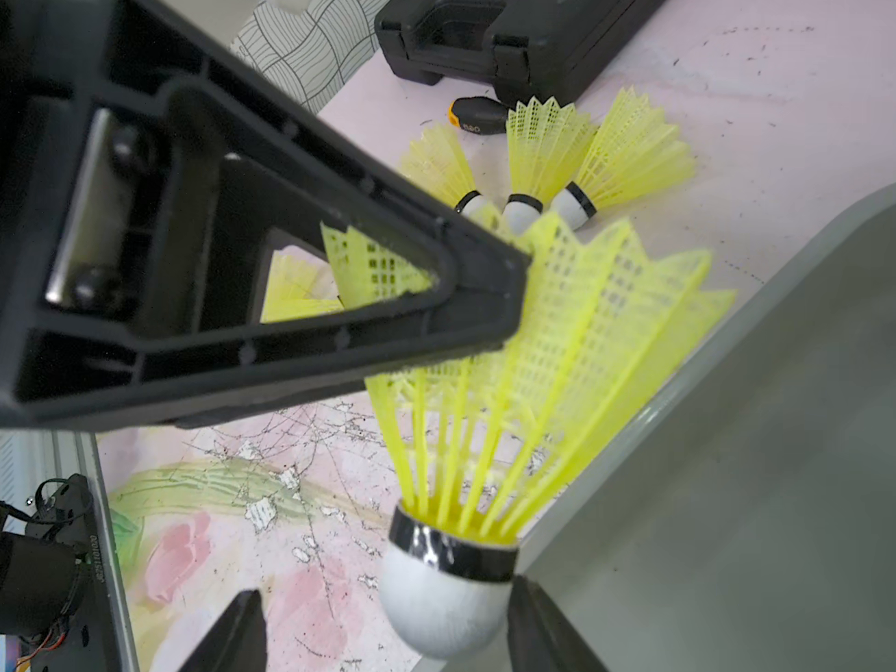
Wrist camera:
Input: I'd like to know the vertical offset, gripper frame, from my fingers' line to the neon yellow shuttlecock at (637,160).
Output: Up by 60 millimeters.
Input: How far should you strafe to line up with the neon yellow shuttlecock at (637,160)?
Output: Right by 148 millimeters.
Input: What's the forward offset of the neon yellow shuttlecock at (637,160) from the fingertips along the tool axis?
Output: Approx. 228 millimeters.
